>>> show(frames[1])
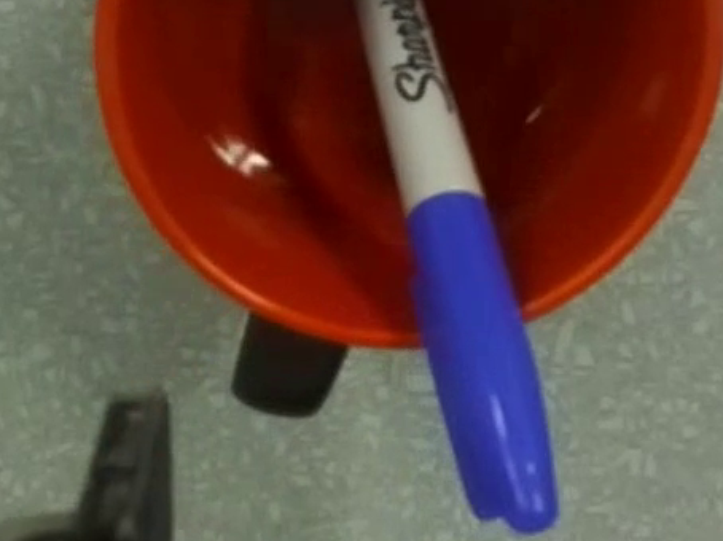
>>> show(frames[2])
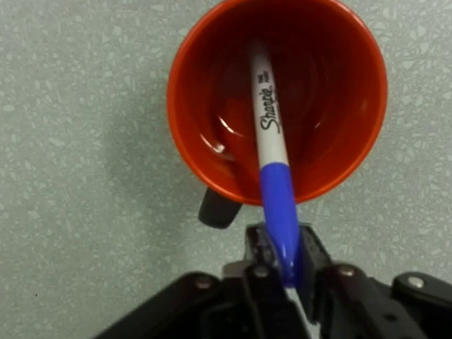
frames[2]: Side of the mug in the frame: right.
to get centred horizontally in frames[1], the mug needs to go right.
